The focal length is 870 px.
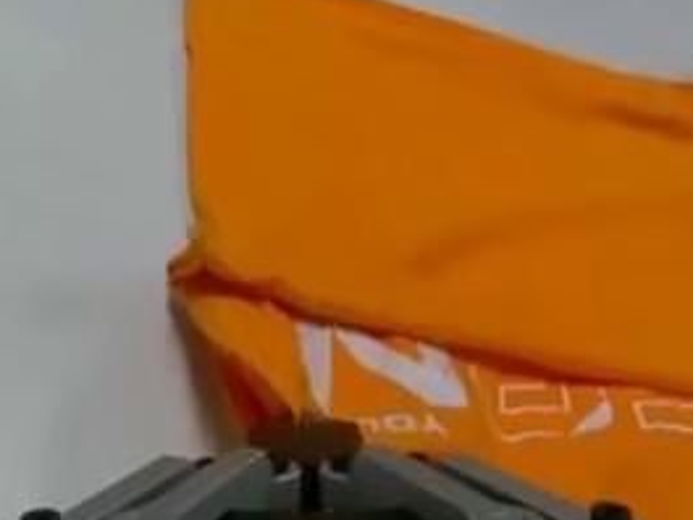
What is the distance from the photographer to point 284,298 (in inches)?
11.72

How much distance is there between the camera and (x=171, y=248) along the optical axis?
0.307 m

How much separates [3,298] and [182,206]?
0.080 m

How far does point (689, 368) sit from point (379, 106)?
0.172 metres

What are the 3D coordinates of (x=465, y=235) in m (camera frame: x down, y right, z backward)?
(-0.011, 0.048, -0.362)

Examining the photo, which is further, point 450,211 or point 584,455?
point 450,211

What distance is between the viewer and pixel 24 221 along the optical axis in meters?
0.291

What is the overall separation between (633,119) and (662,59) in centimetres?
10.9

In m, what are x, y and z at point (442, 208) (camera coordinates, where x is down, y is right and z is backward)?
(-0.022, 0.039, -0.368)

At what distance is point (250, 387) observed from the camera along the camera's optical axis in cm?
26.4

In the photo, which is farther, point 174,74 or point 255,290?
point 174,74

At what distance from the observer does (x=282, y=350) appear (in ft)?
0.915

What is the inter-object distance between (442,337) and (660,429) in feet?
0.284

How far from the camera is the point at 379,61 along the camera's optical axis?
43.2 cm

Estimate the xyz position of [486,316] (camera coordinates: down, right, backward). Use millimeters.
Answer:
(21, 51, -330)

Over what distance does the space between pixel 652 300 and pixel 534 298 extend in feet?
0.196

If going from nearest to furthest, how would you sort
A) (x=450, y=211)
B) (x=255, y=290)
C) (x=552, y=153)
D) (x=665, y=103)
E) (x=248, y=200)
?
(x=255, y=290) → (x=248, y=200) → (x=450, y=211) → (x=552, y=153) → (x=665, y=103)

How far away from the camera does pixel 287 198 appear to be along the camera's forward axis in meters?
0.338

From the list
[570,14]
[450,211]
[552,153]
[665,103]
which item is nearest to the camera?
[450,211]

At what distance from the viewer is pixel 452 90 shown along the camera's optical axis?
43.7 cm

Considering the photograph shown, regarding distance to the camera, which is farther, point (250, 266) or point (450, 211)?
point (450, 211)

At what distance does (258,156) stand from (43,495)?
0.165m

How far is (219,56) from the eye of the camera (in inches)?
15.27
